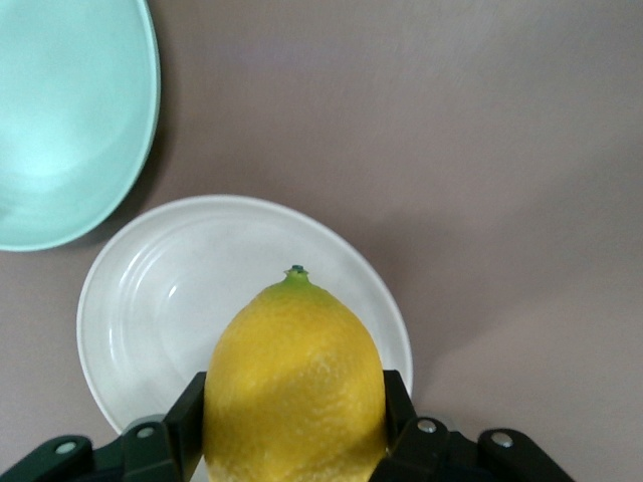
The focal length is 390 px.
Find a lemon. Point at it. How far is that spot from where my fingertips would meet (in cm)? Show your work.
Where the fingertips would meet: pixel (298, 384), depth ≈ 16.4 cm
Lemon: pixel (293, 411), depth ≈ 10.9 cm
Ahead = object depth − fingertip depth = 10.9 − 16.4 = -5.5 cm
Right of the fingertips ≈ 0.2 cm
Down from the fingertips ≈ -1.2 cm
Total distance = √(ahead² + right² + down²) = √((-5.5)² + 0.2² + (-1.2)²) = 5.6 cm
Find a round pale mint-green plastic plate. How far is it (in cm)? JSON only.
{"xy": [61, 170], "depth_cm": 22.9}
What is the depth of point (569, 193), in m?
0.187
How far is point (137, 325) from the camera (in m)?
0.240
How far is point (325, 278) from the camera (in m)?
0.217
